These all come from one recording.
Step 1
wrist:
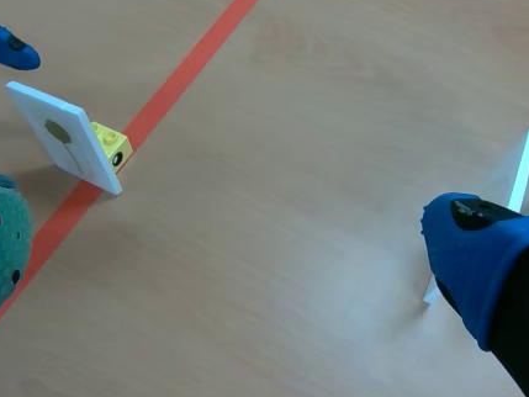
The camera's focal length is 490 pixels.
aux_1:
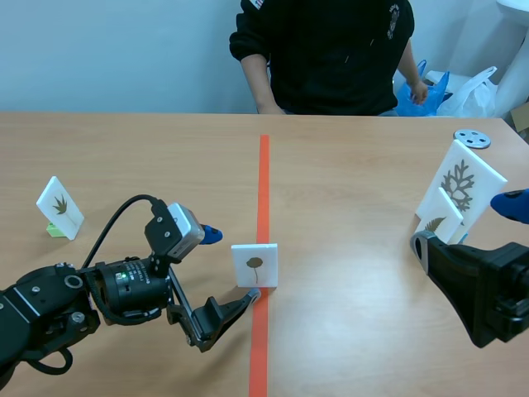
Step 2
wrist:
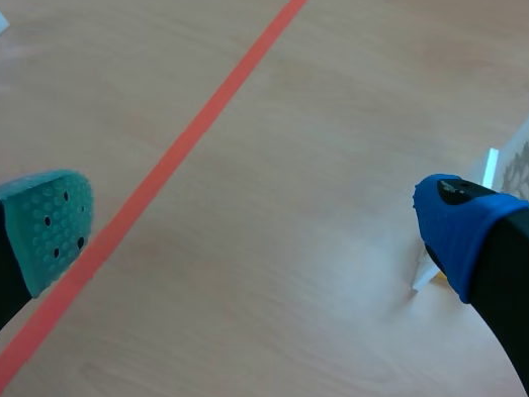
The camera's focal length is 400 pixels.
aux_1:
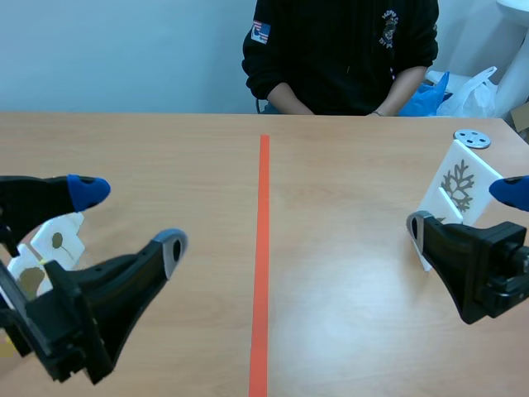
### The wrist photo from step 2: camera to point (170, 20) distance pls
Approximately 48.8 cm.

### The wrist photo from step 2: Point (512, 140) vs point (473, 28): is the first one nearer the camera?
yes

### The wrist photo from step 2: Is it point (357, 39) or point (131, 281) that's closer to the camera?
That's point (131, 281).

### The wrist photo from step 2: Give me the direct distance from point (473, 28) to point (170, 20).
approx 37.5 cm

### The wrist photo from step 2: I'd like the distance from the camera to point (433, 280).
Around 31.8 cm.

